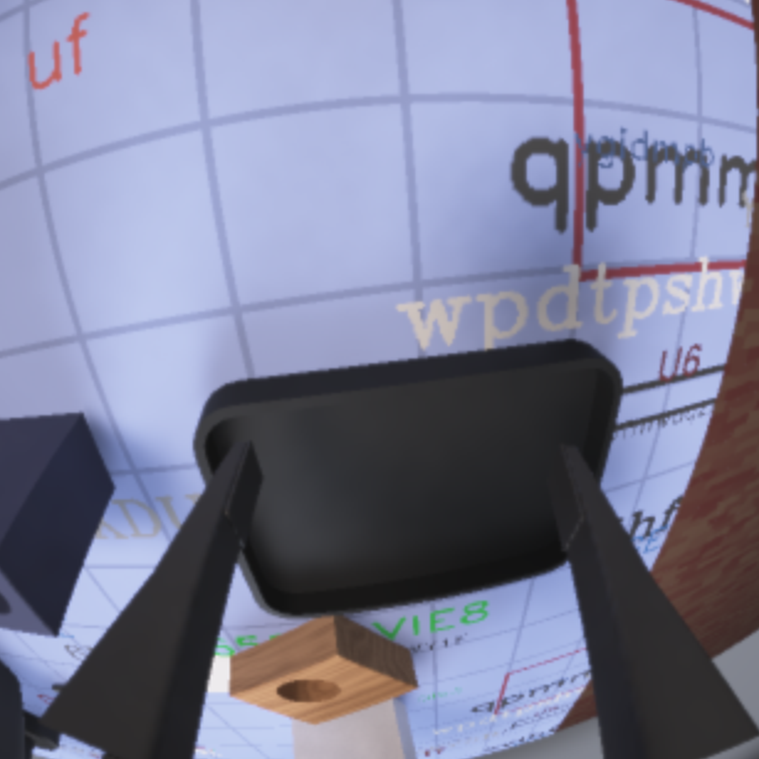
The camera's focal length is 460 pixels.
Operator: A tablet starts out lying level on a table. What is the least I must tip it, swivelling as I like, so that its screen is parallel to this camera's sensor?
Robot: 30°
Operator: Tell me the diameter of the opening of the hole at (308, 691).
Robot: 1.2 in
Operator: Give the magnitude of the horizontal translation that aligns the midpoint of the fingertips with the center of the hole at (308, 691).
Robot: 6.2 in
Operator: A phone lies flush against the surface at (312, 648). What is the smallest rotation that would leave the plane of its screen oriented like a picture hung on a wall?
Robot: 1°
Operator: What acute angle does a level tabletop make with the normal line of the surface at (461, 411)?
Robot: 90°
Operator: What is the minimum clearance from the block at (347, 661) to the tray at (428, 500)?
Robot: 0.7 in
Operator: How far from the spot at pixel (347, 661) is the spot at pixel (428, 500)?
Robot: 3.4 in
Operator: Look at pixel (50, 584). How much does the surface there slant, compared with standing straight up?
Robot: 0°
